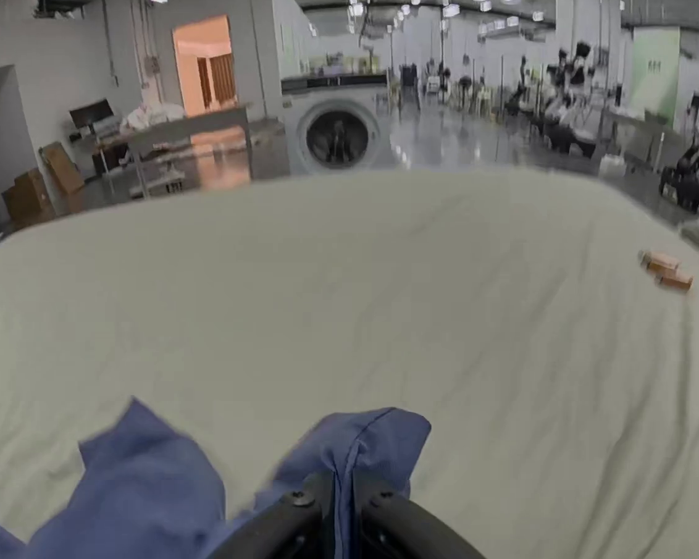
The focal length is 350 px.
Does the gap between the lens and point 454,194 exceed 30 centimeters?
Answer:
Yes.
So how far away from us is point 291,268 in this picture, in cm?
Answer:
46.9 centimeters.
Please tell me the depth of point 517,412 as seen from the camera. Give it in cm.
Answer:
25.9 centimeters.
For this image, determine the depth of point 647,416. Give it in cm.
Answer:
23.0 centimeters.
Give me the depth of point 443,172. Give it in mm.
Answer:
825 millimeters.
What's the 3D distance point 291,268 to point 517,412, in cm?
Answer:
32.8 centimeters.
